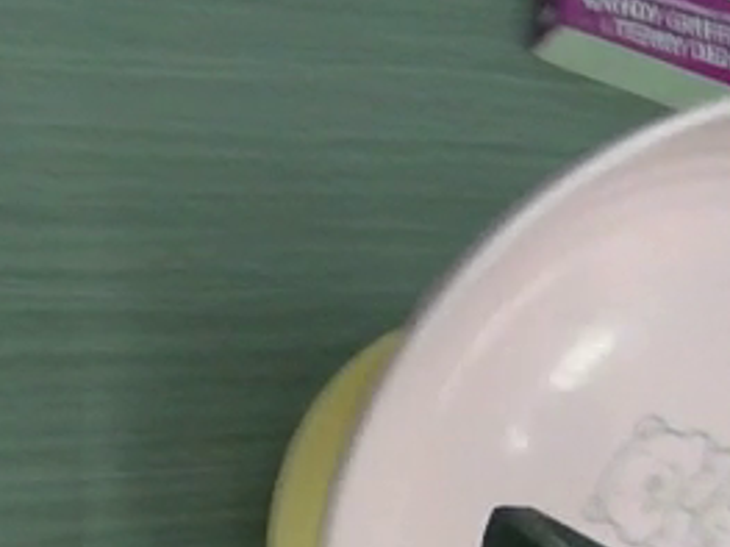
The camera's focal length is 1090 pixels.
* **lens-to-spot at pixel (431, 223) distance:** 45.4 cm
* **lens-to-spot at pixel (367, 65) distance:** 46.9 cm
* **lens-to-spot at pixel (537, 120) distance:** 49.5 cm
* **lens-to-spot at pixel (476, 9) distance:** 50.3 cm
